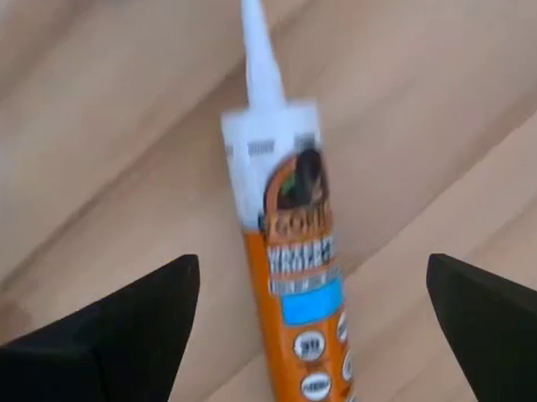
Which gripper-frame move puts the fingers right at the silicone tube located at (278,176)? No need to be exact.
It needs 0 inches to the left, 0 inches up and 3 inches forward.
